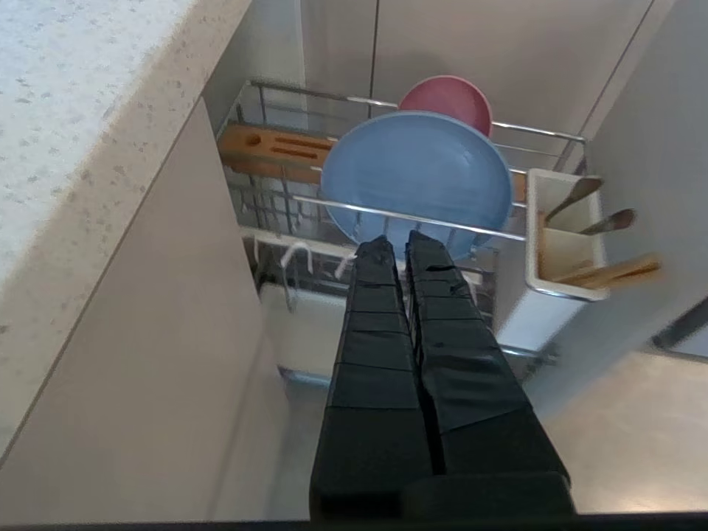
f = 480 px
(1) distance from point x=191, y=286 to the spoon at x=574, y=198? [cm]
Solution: ~41.7 cm
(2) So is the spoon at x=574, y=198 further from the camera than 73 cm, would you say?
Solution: No
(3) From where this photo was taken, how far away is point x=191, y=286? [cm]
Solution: Looks like 34.4 cm.
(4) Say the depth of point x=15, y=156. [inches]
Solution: Approximately 6.8 in.
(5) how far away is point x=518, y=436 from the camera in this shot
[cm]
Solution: Roughly 7.1 cm from the viewpoint.
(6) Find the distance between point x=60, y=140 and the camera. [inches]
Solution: Roughly 7.0 in.
